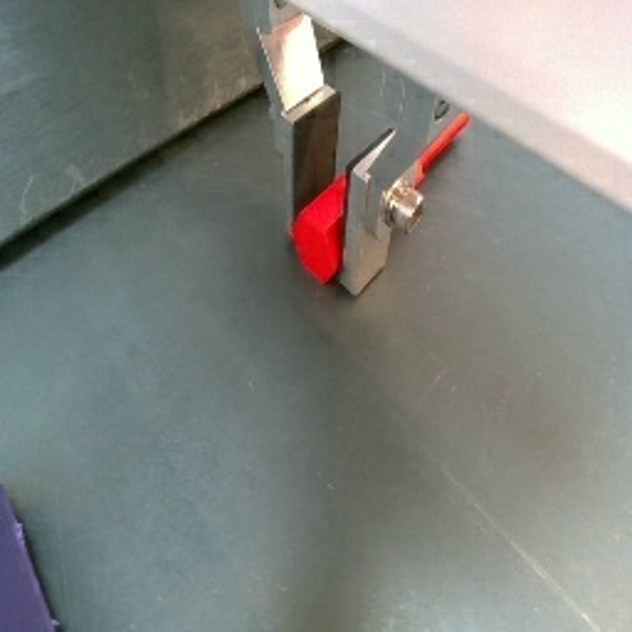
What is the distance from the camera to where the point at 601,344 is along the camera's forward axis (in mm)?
132

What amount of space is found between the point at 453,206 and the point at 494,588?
0.112 metres

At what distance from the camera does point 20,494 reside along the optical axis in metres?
0.110

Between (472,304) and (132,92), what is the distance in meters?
0.157

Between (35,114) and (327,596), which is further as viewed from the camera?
(35,114)

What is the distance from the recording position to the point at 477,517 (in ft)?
0.346

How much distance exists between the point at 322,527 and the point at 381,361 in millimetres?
45

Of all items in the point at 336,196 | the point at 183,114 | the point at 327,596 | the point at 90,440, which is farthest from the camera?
the point at 183,114

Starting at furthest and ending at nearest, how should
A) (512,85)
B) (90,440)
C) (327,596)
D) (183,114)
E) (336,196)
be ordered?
(183,114)
(336,196)
(90,440)
(327,596)
(512,85)

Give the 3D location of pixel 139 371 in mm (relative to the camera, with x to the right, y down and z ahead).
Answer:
(-57, 13, 129)

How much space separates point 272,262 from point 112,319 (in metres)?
0.061

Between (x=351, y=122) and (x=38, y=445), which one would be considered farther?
(x=351, y=122)

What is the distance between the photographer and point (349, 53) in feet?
0.752

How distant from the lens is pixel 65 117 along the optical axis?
0.156 m

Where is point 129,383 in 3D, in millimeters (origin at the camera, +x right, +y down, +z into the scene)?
(-59, 16, 127)

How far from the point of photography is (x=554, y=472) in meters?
0.111

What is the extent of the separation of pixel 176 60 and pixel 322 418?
0.143m

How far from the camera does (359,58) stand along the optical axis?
0.227m

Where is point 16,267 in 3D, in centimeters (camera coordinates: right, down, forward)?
(-11.6, -1.5, 15.2)

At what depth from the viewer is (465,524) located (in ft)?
0.344

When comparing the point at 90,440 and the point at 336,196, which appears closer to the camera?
the point at 90,440

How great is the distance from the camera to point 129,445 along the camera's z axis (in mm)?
117

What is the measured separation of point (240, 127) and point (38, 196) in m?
0.093
